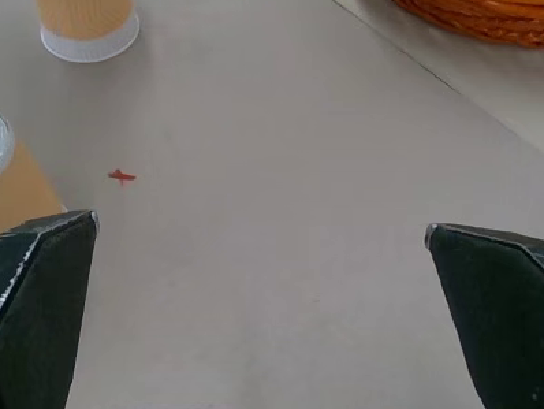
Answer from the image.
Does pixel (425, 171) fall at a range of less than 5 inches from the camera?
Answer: no
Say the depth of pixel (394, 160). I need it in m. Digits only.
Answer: 0.340
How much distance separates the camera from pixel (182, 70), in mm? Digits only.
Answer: 372
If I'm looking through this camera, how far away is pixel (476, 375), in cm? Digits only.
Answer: 9.1
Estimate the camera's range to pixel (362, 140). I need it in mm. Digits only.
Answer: 347
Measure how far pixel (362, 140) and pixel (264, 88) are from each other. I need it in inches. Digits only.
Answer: 3.0
